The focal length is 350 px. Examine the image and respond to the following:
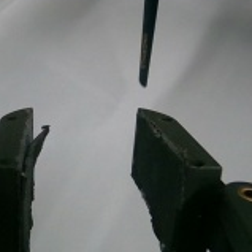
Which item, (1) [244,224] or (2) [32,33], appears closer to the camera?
(1) [244,224]

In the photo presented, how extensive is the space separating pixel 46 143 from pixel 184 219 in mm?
143

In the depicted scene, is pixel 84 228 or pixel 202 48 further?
pixel 202 48

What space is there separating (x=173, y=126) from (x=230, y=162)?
15.4 centimetres

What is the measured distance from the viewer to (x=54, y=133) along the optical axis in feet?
0.706

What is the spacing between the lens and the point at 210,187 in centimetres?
7.9

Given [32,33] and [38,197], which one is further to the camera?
[32,33]

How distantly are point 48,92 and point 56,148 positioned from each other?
0.143 ft

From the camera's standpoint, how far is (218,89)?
0.272m

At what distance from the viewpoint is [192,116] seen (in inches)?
9.91

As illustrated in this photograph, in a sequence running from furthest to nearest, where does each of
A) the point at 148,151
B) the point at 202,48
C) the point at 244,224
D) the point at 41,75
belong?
the point at 202,48 > the point at 41,75 > the point at 148,151 > the point at 244,224

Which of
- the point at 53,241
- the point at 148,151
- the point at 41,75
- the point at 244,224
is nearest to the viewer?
the point at 244,224

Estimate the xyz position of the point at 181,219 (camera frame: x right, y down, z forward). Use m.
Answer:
(0.012, 0.021, 0.081)

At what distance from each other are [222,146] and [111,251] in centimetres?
10.5

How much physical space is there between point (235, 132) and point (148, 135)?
0.559 feet

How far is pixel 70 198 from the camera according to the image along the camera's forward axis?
7.68 inches

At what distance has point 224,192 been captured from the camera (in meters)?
0.077

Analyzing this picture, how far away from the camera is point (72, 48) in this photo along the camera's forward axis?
259 millimetres

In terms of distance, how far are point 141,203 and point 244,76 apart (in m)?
0.141

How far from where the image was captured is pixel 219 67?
286 millimetres

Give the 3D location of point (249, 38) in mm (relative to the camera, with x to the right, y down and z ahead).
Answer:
(102, -74, 315)

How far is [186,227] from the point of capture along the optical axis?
0.082 meters

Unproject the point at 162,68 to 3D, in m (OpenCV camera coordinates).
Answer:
(0.026, -0.043, 0.271)
